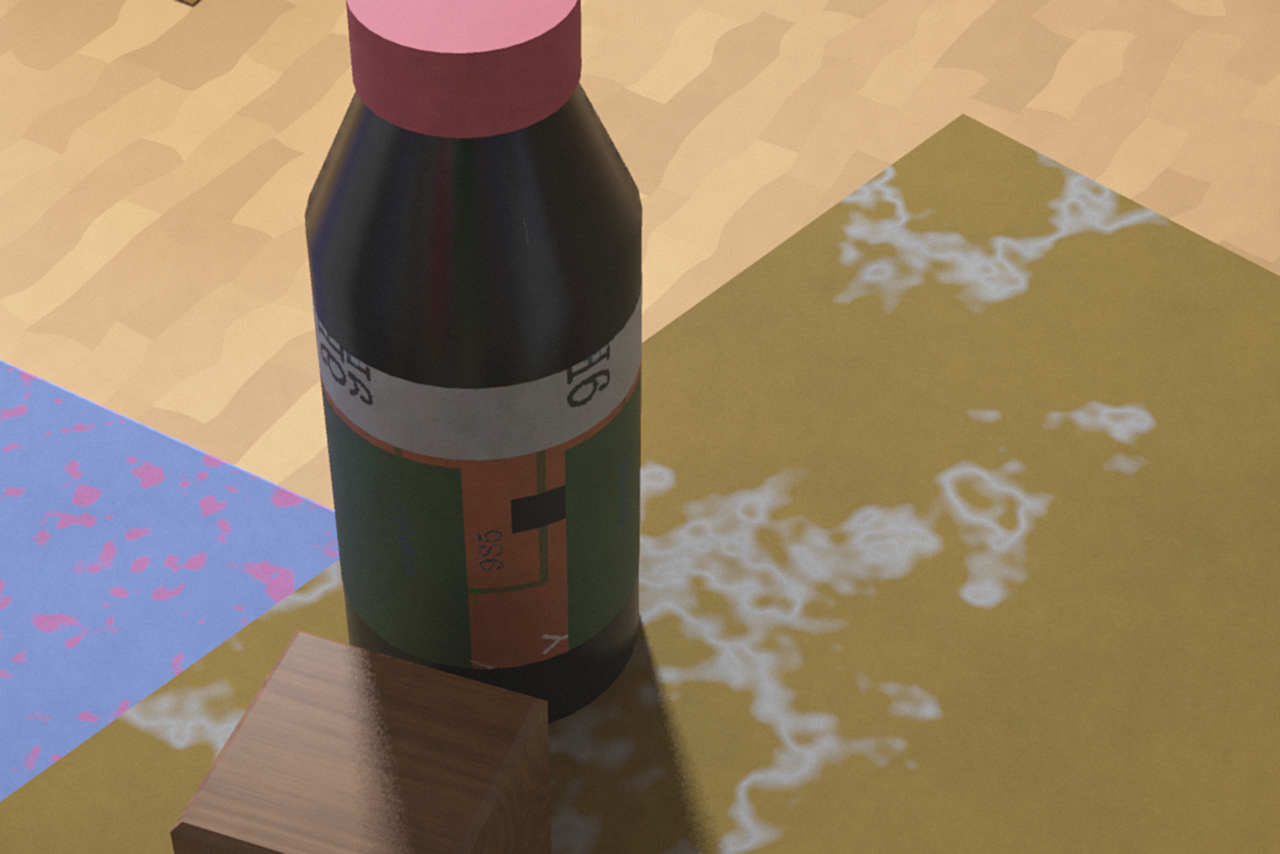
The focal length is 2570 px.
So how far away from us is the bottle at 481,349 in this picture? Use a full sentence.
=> The camera's distance to the bottle at 481,349 comes out to 0.339 meters.
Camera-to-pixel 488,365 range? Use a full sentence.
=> Seen from the camera, pixel 488,365 lies at a depth of 0.341 meters.
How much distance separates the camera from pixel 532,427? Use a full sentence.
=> Seen from the camera, pixel 532,427 lies at a depth of 0.351 meters.
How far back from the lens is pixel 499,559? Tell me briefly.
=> The z-distance from the camera to pixel 499,559 is 0.367 meters.
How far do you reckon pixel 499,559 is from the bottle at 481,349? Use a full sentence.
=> The real-world distance between pixel 499,559 and the bottle at 481,349 is approximately 0.040 meters.
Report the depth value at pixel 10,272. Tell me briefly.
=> The scene depth at pixel 10,272 is 1.912 meters.
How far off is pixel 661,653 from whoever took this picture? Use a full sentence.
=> From where the picture was taken, pixel 661,653 is about 0.405 meters away.
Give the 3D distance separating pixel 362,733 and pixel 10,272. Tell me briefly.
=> The distance separating pixel 362,733 and pixel 10,272 is roughly 1.634 meters.
